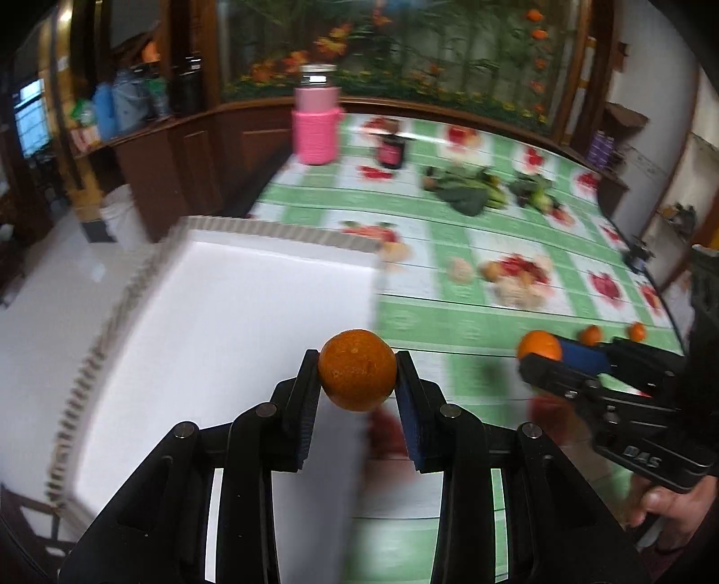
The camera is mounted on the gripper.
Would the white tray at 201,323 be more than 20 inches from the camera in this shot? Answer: no
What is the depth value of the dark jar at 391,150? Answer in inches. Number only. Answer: 17.4
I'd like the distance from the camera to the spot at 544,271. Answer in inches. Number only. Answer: 11.7
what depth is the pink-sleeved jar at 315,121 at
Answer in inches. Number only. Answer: 15.5
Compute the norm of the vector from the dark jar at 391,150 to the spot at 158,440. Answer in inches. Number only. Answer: 20.2
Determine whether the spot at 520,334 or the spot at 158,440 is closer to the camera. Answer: spot at 158,440
